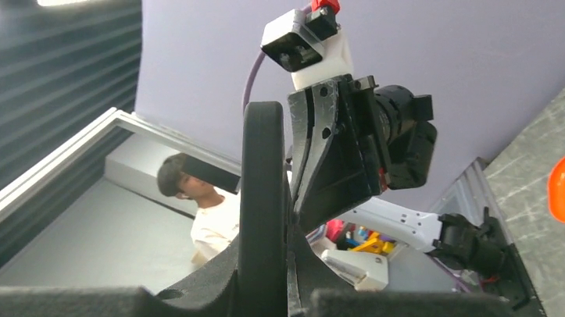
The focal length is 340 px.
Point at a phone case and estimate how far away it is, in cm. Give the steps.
Pixel: (262, 195)
Edges: (239, 220), (287, 221)
Size in the image = √((287 − 239)² + (221 − 220)²) = 48 px
Physical size ≈ 1.4 cm
Distance from the camera = focal length × physical size / size in the image = 340 × 1.4 / 48 = 9.9 cm
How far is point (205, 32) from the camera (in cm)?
77.6
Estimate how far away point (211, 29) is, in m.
0.768
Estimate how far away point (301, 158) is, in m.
0.267
